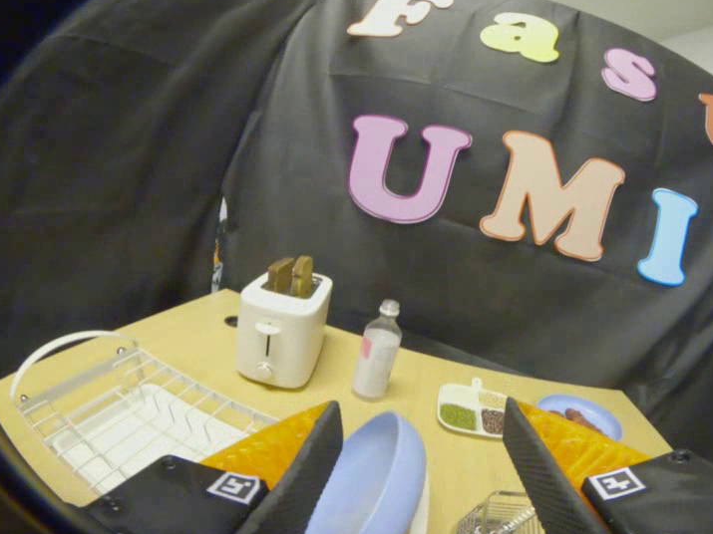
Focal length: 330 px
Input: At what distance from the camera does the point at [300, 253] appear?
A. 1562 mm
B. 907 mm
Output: B
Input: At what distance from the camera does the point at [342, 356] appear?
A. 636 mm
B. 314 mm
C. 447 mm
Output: A
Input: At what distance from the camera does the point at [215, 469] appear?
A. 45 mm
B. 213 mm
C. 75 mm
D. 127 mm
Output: C
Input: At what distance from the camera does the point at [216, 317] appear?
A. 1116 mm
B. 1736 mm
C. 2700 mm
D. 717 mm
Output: D
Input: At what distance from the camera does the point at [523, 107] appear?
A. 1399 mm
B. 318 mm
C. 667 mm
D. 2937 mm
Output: C
